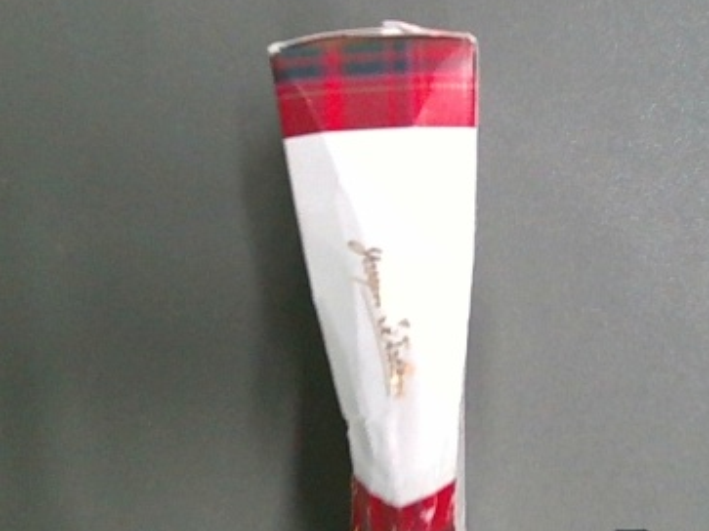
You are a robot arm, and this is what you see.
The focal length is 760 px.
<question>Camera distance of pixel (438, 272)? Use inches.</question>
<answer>approx. 5.9 in</answer>
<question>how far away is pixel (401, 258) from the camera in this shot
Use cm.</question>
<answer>approx. 14.9 cm</answer>
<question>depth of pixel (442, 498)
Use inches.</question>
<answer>approx. 6.1 in</answer>
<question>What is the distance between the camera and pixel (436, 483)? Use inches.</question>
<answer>approx. 6.0 in</answer>
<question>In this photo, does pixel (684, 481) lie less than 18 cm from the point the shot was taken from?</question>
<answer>no</answer>
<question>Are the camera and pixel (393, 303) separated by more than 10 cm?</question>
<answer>yes</answer>
